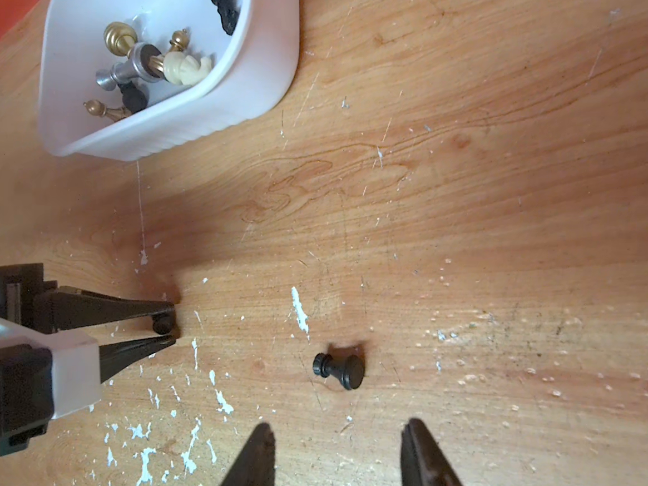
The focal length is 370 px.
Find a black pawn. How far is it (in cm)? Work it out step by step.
Location: (346, 370)
Opposite edges: (314, 370), (364, 372)
Size in the image = √((364 - 314)² + (372 - 370)²) = 50 px
Real size ≈ 3.0 cm
Distance from the camera = focal length · real size / size in the image = 370 · 3.0 / 50 = 22.2 cm
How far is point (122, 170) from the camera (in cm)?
36.6
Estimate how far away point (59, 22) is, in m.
0.334
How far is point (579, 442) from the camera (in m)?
0.161
